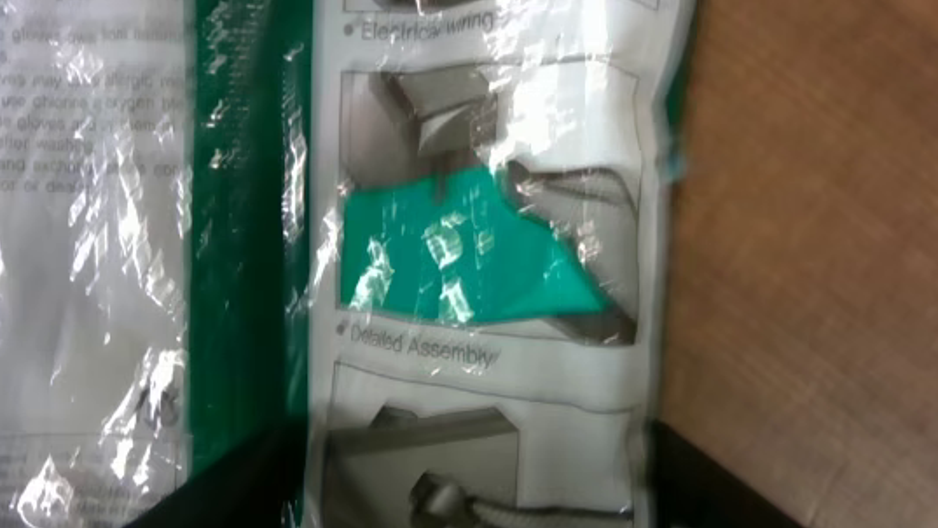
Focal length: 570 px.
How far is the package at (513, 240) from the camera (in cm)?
10.1
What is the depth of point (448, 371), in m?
0.10
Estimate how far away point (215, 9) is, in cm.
10.5
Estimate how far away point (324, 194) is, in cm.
10.4
